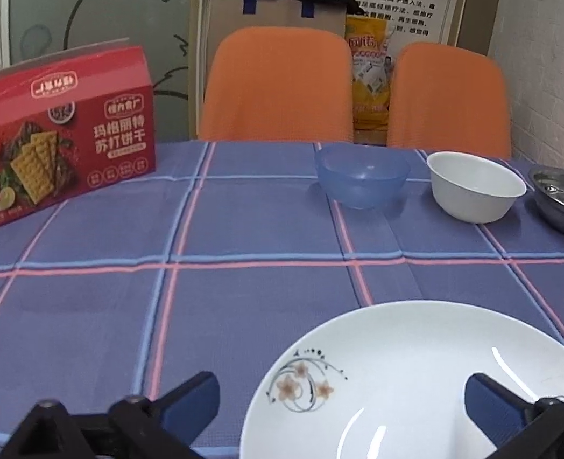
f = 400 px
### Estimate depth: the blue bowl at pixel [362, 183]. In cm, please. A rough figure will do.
38 centimetres.

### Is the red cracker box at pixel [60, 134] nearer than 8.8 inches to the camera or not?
No.

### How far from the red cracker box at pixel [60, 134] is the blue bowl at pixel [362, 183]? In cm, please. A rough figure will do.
33 centimetres.

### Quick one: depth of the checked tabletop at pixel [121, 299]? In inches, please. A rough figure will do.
11 inches.

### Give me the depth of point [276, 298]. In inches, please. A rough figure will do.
11 inches.

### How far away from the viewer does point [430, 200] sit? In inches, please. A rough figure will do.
17 inches.

